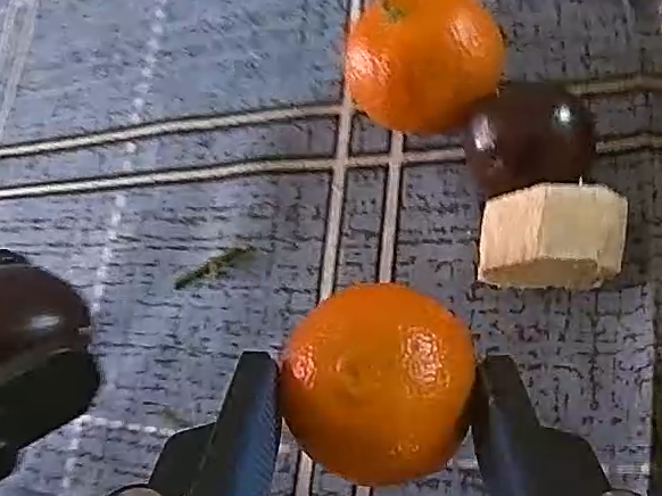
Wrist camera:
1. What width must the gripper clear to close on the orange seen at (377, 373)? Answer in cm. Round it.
About 3 cm.
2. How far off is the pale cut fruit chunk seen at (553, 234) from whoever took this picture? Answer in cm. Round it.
About 13 cm.
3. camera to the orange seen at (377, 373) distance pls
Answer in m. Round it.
About 0.11 m.
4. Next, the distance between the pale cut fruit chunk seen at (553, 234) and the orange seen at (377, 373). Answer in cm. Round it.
About 4 cm.
